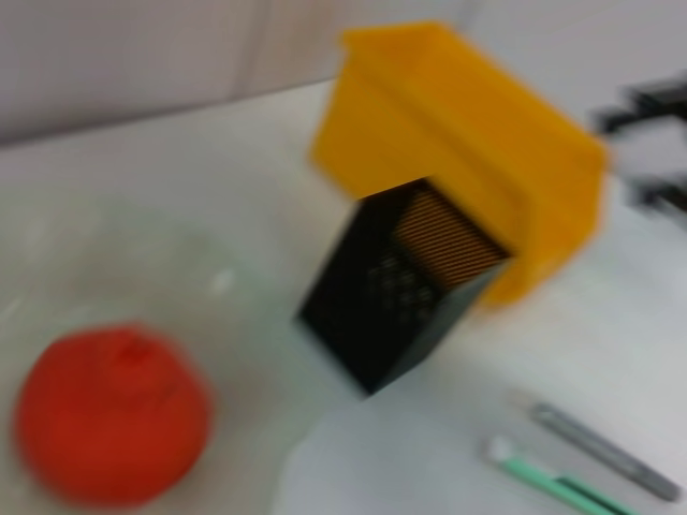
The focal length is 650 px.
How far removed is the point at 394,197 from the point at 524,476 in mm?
192

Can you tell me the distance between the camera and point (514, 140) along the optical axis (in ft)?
1.793

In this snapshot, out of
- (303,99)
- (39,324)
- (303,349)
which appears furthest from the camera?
(303,99)

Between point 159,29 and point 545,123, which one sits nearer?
point 159,29

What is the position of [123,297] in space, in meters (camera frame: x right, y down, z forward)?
(-0.119, 0.021, 0.369)

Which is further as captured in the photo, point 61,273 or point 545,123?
point 545,123

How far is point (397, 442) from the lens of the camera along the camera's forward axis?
39.3cm

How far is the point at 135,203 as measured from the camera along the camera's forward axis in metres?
0.438

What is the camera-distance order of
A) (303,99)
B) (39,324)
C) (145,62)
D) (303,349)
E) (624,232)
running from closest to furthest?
(39,324), (303,349), (145,62), (303,99), (624,232)

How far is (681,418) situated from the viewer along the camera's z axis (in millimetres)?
524

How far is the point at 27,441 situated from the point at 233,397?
101 mm

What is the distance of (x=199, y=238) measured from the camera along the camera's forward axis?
36.5 cm

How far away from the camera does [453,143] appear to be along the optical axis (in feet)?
1.465

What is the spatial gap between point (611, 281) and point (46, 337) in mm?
500

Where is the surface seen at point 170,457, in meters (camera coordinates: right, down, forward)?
(-0.072, 0.086, 0.286)

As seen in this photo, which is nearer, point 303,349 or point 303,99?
point 303,349

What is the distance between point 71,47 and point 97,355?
23.5cm

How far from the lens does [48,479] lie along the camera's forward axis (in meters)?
0.278

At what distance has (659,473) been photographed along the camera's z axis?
1.470ft

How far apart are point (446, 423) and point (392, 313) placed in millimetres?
104

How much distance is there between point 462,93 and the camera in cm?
56.1

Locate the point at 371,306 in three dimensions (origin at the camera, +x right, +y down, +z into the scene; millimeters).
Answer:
(20, 26, 367)

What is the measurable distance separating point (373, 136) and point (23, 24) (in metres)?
0.239
